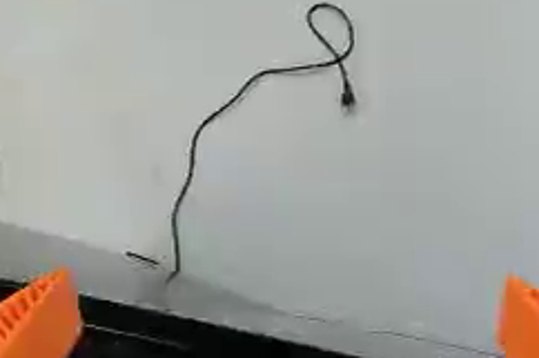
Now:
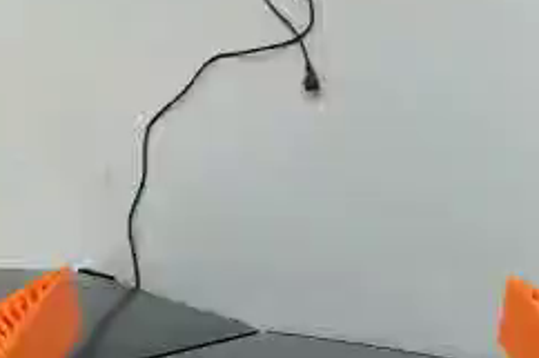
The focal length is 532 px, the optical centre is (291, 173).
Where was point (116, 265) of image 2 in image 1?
[160, 251]
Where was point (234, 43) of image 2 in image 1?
[279, 61]
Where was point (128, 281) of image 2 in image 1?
[169, 266]
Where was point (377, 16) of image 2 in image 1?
[409, 44]
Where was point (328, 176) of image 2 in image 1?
[358, 181]
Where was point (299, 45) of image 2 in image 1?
[339, 66]
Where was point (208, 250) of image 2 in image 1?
[245, 241]
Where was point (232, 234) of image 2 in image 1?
[268, 228]
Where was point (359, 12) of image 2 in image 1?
[394, 39]
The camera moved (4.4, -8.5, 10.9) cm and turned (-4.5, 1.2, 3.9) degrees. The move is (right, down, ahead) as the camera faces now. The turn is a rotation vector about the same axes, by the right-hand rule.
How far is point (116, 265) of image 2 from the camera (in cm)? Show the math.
Same point in image 1: (160, 251)
Lens distortion: small
With the camera's turn undone = (160, 251) rotated by (4.5, -1.2, -3.9) degrees = (154, 218)
Parallax in y = 218 - 265 = -47 px
Pixels from centre = 218 - 173 = 45 px
Depth = (focal length * move down - pixels from centre * move ahead) / parallax = (532 * (-8.5) - 45 * 10.9) / (-47) = (-4522 - 490.5) / (-47) = -5012.5 / (-47) = 106.6 cm
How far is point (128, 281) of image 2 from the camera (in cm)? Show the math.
Same point in image 1: (169, 266)
Lens distortion: small
With the camera's turn undone = (169, 266) rotated by (4.5, -1.2, -3.9) degrees = (164, 232)
Parallax in y = 232 - 281 = -49 px
Pixels from centre = 232 - 173 = 59 px
Depth = (focal length * move down - pixels from centre * move ahead) / parallax = (532 * (-8.5) - 59 * 10.9) / (-49) = (-4522 - 643.1) / (-49) = -5165.1 / (-49) = 105.4 cm
